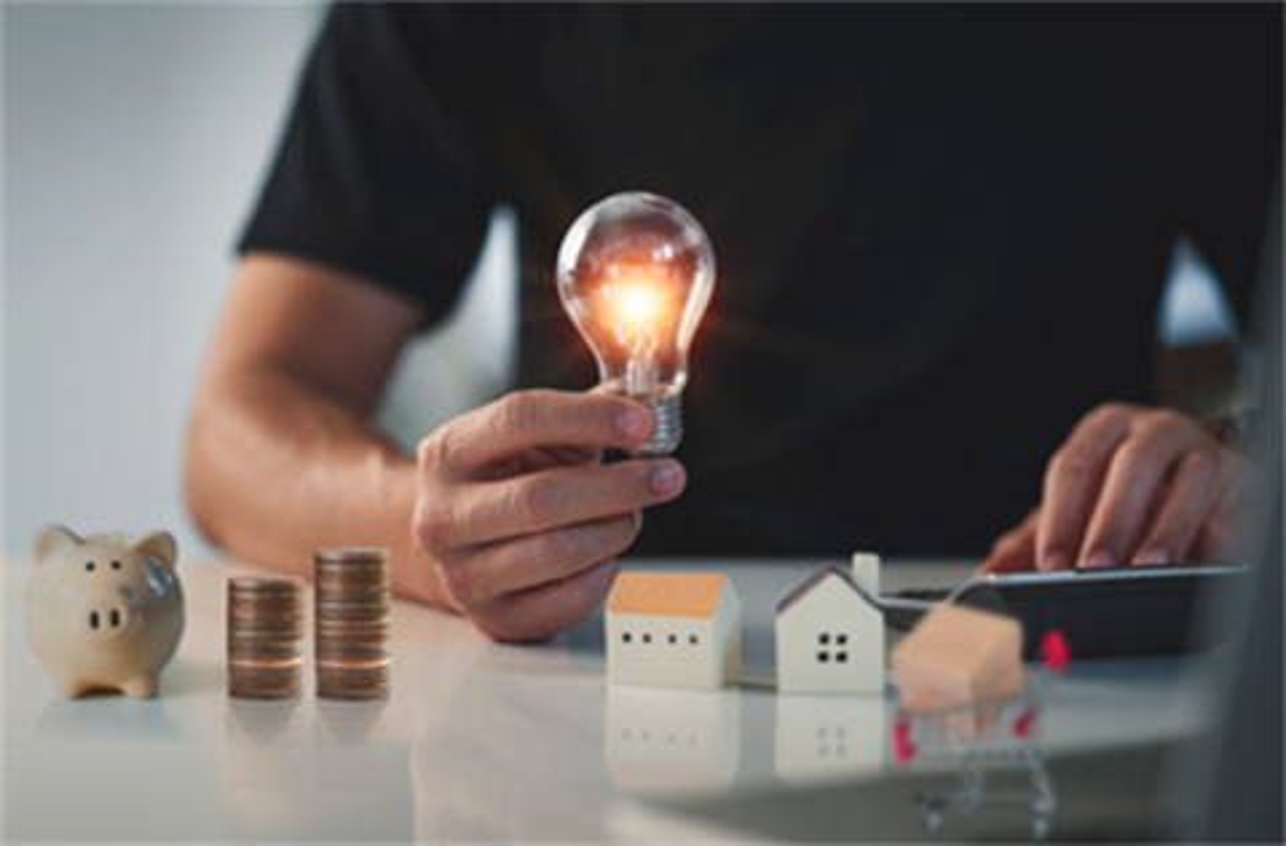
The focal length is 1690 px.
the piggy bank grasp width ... 59 mm
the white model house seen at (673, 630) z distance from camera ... 664 mm
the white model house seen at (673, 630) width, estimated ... 52 mm
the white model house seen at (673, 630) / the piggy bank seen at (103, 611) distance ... 218 mm
